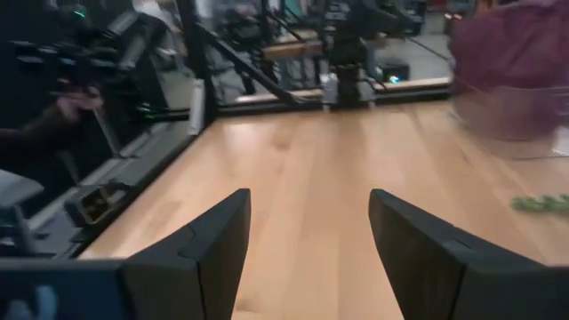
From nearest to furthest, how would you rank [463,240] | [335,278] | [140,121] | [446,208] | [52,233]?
[463,240] → [335,278] → [446,208] → [52,233] → [140,121]

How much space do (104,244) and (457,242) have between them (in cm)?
45.9

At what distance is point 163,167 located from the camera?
1.912 feet

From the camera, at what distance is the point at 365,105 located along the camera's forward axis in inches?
28.45

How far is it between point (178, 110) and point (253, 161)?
32.8 centimetres

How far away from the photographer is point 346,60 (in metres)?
0.651

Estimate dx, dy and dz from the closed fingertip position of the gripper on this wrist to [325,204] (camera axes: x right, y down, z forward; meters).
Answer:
(0.046, 0.042, 0.300)

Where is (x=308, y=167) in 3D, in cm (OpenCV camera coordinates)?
(4.0, 1.1, 50.5)

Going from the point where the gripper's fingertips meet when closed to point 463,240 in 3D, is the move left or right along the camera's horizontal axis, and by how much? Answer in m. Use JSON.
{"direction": "right", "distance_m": 0.033}

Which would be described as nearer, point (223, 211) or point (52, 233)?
point (223, 211)

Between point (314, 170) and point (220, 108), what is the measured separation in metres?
0.436

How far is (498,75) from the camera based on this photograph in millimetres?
484

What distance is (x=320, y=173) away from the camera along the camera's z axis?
0.481m

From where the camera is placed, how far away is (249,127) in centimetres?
72.9

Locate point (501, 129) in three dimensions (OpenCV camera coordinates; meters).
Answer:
(0.374, -0.055, 0.494)

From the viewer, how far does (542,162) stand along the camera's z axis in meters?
0.411

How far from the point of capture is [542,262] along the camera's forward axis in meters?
0.276

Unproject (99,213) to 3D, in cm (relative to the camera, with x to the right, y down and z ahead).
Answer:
(-28.8, 8.1, 44.1)

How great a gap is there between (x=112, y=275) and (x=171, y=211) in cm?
45.4

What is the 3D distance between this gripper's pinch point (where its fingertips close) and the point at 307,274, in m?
0.224

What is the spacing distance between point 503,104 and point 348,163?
0.913 ft

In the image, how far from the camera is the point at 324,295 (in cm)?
28.2

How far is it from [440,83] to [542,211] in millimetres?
478

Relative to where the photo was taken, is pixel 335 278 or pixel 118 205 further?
pixel 118 205

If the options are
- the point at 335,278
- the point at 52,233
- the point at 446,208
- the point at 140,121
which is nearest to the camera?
the point at 335,278

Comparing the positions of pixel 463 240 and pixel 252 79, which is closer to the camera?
pixel 463 240

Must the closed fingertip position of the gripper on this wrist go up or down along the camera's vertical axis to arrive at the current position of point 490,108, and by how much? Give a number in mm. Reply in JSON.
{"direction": "up", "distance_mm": 111}
